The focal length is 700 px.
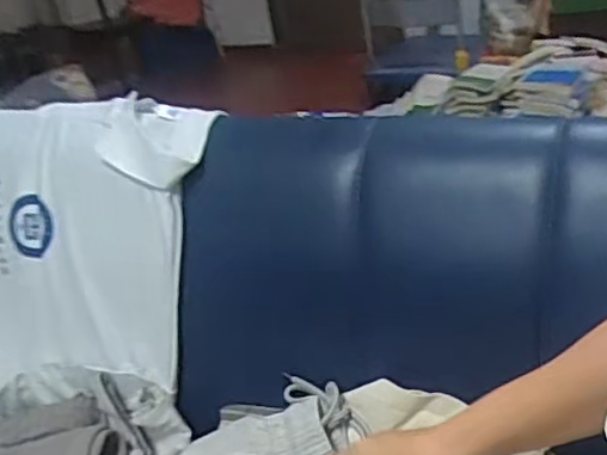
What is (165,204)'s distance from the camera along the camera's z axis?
28.58 inches

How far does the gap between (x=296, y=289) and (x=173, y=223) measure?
0.137m

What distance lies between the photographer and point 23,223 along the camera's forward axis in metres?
0.818

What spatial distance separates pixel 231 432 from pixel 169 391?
111 millimetres

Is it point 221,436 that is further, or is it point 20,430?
point 20,430

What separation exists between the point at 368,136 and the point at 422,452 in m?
0.315

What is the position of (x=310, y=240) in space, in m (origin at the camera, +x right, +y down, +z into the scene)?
(0.009, 0.014, 0.688)

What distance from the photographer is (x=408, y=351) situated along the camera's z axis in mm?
662

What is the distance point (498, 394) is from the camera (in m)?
0.458

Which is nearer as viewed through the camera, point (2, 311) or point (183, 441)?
point (183, 441)

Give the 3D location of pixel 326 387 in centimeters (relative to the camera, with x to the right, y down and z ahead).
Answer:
(2.3, 15.6, 67.8)

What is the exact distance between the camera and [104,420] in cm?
77.6

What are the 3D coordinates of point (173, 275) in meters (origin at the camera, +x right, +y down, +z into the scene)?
(-0.124, 0.050, 0.734)

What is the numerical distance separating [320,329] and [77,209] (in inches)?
11.03

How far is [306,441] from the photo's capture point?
0.638m

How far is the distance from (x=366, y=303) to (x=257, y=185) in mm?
168

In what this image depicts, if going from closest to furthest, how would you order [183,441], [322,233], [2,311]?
1. [322,233]
2. [183,441]
3. [2,311]

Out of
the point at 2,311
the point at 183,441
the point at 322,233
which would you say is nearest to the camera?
the point at 322,233

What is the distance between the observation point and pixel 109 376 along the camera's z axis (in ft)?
2.625

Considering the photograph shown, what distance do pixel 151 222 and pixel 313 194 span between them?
0.163m

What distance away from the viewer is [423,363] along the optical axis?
656 millimetres

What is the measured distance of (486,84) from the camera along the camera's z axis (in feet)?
9.289
